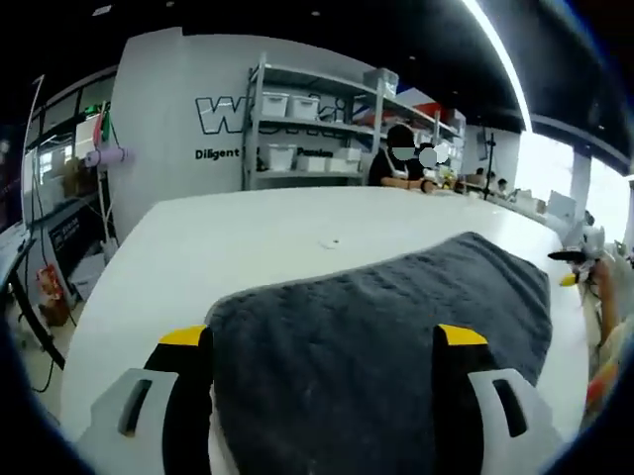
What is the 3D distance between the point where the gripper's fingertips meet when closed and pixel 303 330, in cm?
9.0

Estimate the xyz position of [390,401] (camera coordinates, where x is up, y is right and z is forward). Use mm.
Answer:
(-134, 57, 126)

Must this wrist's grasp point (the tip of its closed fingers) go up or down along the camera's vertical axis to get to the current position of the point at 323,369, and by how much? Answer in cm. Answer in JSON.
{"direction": "down", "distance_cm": 6.5}

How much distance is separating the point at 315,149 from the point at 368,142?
888mm

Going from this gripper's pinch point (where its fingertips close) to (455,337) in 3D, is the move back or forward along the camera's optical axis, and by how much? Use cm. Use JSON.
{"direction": "back", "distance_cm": 4.6}

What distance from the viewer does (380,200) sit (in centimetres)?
84.5

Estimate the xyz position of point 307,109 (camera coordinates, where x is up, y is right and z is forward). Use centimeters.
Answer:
(130.0, -13.2, 185.0)

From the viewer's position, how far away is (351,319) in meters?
0.220

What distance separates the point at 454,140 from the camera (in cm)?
390.8

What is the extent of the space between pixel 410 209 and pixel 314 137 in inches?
91.34

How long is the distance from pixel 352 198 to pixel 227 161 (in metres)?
1.974

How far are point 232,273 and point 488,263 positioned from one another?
51.8 cm

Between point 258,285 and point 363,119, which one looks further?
point 363,119

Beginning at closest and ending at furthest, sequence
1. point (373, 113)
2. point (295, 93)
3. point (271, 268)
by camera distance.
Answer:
point (271, 268) < point (295, 93) < point (373, 113)

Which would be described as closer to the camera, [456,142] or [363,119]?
[363,119]

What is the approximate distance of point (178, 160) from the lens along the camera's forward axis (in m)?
1.851

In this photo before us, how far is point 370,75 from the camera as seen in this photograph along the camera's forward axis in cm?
231.5

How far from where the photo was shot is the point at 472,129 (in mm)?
4060

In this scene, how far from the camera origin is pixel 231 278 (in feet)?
0.932

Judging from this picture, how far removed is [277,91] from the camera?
2.118 m

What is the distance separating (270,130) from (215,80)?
39.01 inches

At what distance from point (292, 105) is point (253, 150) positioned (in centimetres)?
61.9

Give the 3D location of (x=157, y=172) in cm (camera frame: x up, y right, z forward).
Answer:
(71.8, -181.3, 172.5)

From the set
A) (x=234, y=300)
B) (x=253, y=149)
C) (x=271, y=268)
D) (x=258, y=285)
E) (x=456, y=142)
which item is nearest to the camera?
(x=234, y=300)

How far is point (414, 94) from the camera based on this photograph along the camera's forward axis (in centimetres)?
327.4

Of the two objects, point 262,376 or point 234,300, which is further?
point 234,300

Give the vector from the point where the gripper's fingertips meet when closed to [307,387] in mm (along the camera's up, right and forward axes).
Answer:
(-72, -8, 15)
